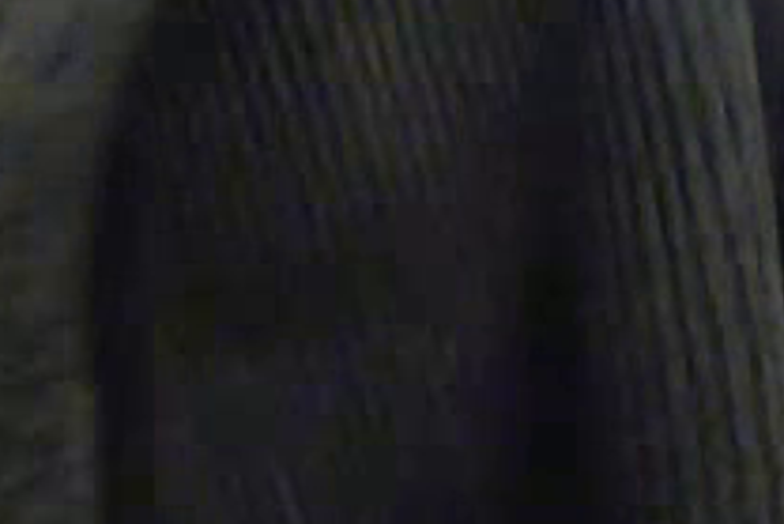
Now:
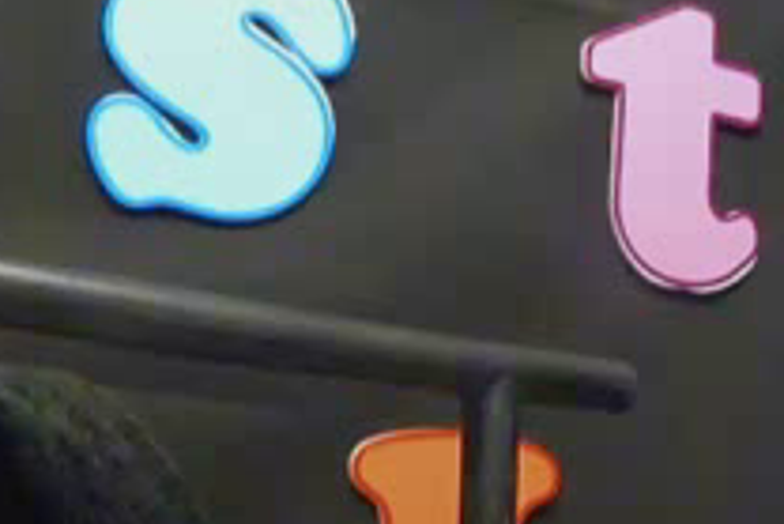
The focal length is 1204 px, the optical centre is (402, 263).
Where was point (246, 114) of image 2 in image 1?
out of view
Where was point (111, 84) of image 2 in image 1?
out of view
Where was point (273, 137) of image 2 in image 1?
out of view
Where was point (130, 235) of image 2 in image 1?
out of view
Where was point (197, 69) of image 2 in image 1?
out of view
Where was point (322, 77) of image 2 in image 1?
out of view
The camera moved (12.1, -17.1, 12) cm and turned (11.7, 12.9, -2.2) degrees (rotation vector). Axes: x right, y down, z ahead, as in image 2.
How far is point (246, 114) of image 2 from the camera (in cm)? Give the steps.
Same point in image 1: out of view, so can't triangulate
Depth ≈ 92.0 cm
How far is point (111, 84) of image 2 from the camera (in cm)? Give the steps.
Same point in image 1: out of view, so can't triangulate
Depth ≈ 89.1 cm
